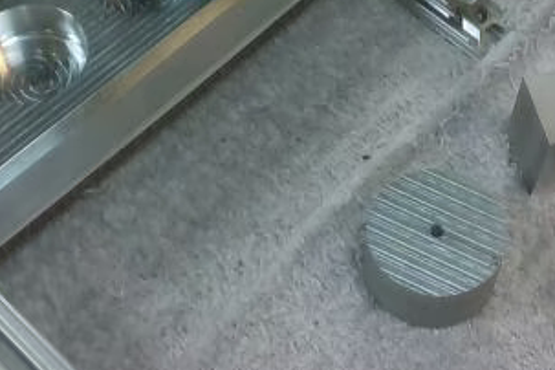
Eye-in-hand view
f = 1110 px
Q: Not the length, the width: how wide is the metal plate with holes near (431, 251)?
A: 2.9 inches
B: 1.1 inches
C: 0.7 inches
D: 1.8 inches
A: D
